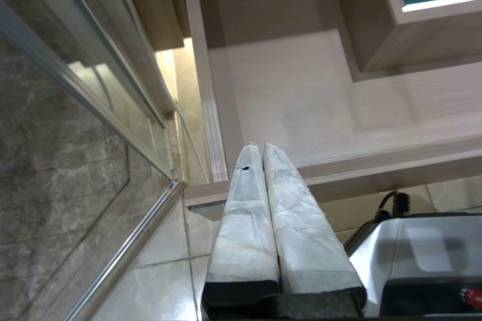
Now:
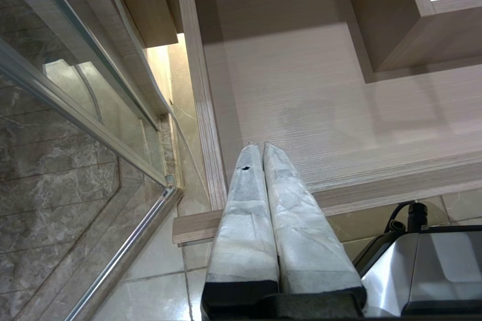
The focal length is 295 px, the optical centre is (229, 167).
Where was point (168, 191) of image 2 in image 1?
[174, 183]
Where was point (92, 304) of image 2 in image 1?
[103, 288]
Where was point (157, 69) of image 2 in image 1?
[165, 70]
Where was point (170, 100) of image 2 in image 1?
[175, 100]
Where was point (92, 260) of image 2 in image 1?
[104, 247]
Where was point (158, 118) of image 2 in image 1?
[164, 116]
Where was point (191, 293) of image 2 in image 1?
[194, 279]
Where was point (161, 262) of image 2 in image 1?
[167, 250]
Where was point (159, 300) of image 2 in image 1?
[165, 285]
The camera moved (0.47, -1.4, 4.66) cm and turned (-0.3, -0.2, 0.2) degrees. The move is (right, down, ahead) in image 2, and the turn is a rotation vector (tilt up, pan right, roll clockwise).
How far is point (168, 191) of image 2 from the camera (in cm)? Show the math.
In image 1: (174, 183)
Lens distortion: small
Without the rotation = (174, 183) rotated by (0.3, 0.2, -0.2) degrees = (175, 182)
Parallax in y = 182 − 191 = -9 px, too small to triangulate
Depth by eye ≈ 58.8 cm
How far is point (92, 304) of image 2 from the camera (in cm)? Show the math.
In image 1: (103, 288)
Lens distortion: small
Without the rotation = (103, 288) rotated by (0.3, 0.2, -0.2) degrees = (105, 286)
Parallax in y = 286 − 304 = -18 px
Pixels from centre = 286 − 167 = 119 px
Depth = (focal length × move down − pixels from centre × move ahead) ÷ parallax = (295 × (-1.4) − 119 × 4.66) ÷ (-18) = (-413 − 554.54) ÷ (-18) = -967.54 ÷ (-18) = 53.8 cm
